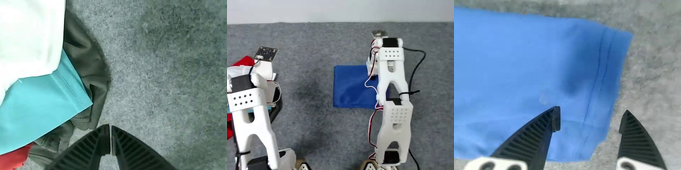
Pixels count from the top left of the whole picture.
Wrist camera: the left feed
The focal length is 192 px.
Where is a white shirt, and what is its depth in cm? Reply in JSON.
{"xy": [20, 42], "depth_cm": 17.0}
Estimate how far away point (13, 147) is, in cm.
17.4
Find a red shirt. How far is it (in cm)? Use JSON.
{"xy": [2, 167], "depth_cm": 18.0}
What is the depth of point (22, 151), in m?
0.188
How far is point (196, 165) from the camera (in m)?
0.249
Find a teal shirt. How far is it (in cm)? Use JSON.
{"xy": [33, 110], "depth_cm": 17.5}
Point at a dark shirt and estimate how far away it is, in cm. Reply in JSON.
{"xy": [88, 80], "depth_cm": 19.6}
